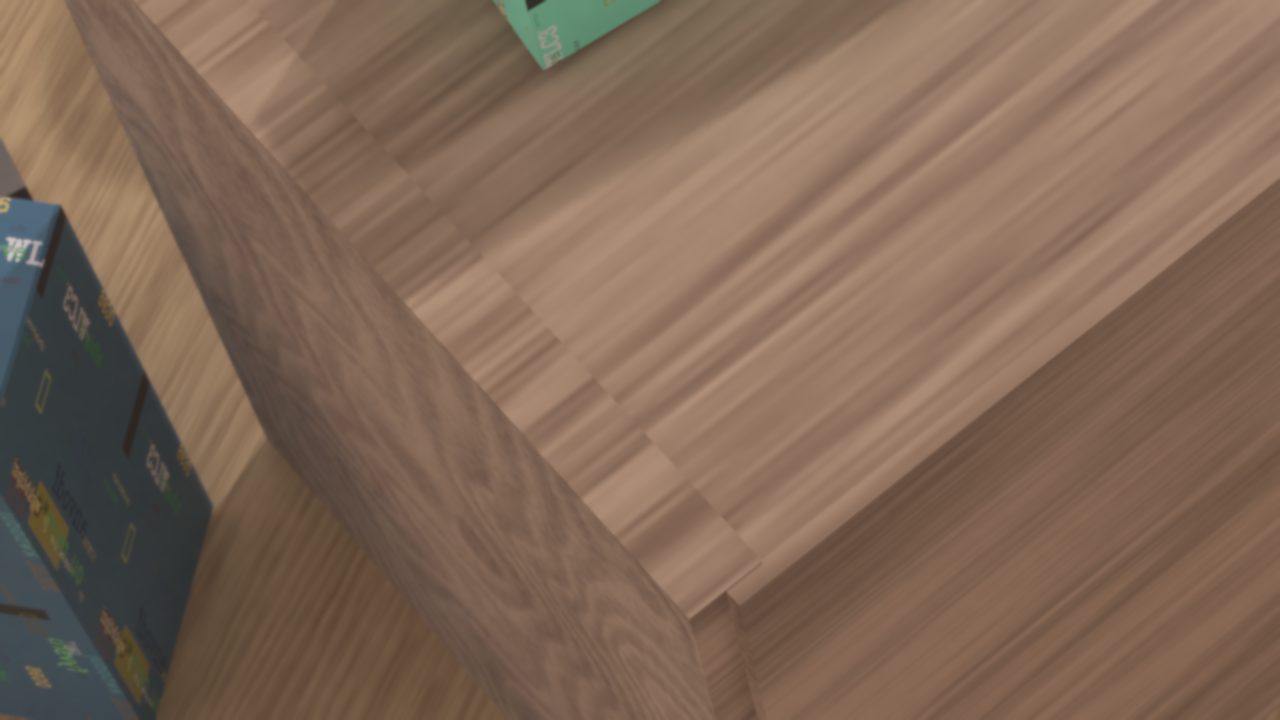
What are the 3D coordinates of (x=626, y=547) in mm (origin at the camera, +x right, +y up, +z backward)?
(-2, -31, -686)

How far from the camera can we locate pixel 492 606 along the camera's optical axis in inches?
33.89

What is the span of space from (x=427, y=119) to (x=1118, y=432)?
5.37 inches

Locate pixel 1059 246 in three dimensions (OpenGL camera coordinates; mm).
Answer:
(72, 19, -702)

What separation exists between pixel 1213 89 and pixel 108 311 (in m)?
0.284

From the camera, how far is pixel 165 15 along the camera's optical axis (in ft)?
2.439

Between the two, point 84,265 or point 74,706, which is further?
point 74,706

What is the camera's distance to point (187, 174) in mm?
827

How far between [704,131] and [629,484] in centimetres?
6.9

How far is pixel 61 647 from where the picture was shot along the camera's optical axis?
92.0 cm

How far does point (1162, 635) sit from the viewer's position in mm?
843

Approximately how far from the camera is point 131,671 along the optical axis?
3.098 feet

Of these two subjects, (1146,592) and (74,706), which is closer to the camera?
(1146,592)

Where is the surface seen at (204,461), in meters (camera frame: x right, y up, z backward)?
(-0.106, -0.025, -0.997)

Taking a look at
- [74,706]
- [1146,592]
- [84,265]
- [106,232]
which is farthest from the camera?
[106,232]

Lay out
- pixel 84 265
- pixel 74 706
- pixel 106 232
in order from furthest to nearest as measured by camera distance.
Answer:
pixel 106 232 > pixel 74 706 > pixel 84 265

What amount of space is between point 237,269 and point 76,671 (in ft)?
0.417

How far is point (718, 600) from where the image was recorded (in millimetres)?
682

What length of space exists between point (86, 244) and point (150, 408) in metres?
0.108

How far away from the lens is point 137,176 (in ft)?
3.396

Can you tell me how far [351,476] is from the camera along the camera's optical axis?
2.998 feet

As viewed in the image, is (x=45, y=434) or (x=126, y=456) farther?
(x=126, y=456)

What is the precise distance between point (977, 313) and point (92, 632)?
28.7cm
